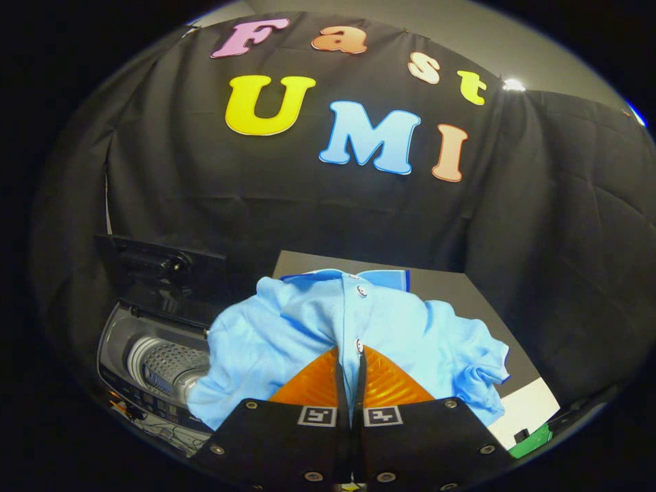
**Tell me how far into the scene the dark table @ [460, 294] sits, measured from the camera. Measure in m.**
0.36 m

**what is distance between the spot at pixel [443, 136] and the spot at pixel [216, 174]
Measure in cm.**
92 cm

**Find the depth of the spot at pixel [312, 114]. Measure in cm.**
68 cm

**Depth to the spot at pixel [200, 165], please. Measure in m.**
0.69 m

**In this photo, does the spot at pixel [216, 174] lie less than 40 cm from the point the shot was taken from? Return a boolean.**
false

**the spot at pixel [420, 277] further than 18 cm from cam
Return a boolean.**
true

